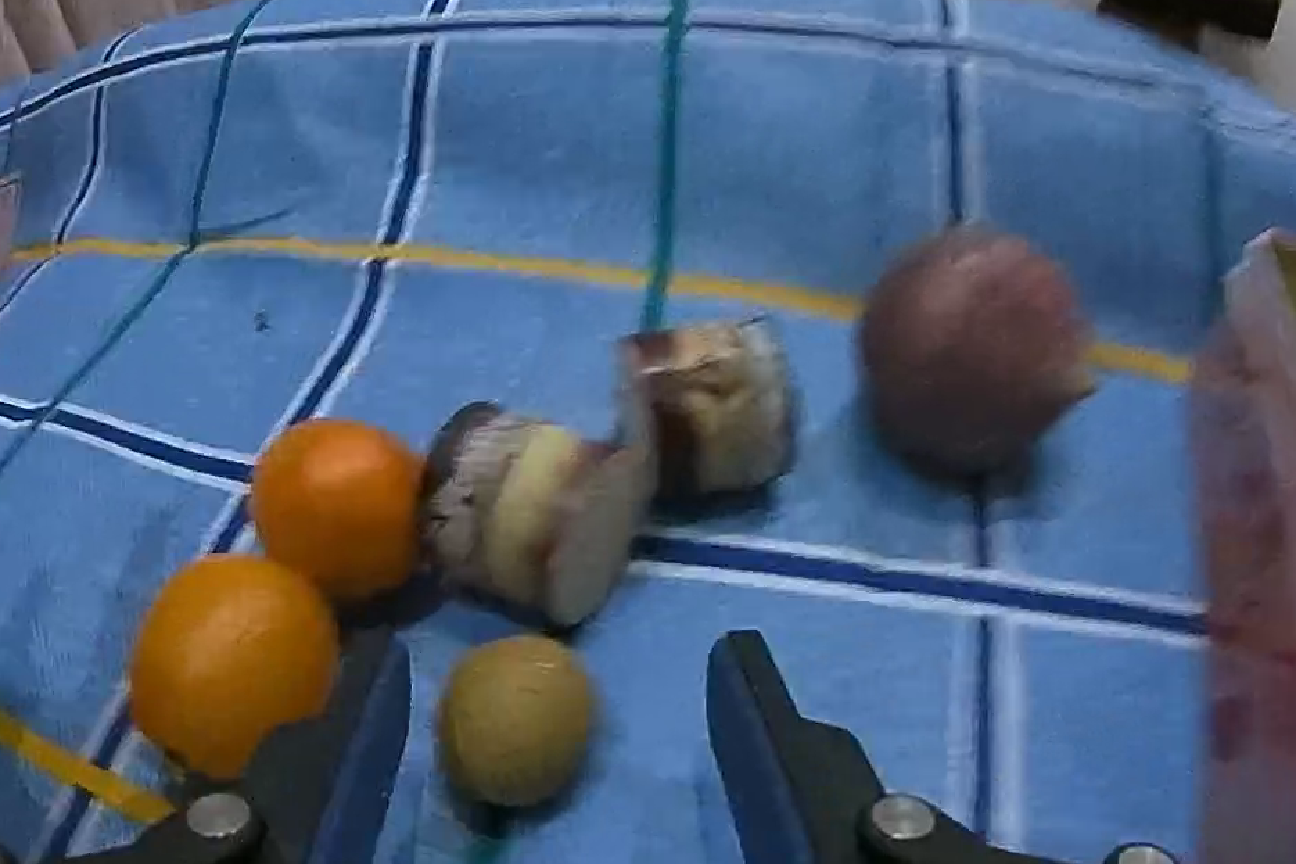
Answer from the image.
**To start with the rightmost of the two items in the image, which should the arm pick up, the purple round fruit at (975, 351) or the small tan round fruit at (514, 717)? Format: JSON**
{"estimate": "the purple round fruit"}

**In a horizontally flipped copy of this image, which side of the small tan round fruit at (514, 717) would the purple round fruit at (975, 351) be on, right or left? Format: JSON**
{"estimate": "left"}

**If a scanner read this picture from top to bottom, which of the small tan round fruit at (514, 717) or the purple round fruit at (975, 351) would get scanned first? Format: JSON**
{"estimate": "the purple round fruit"}

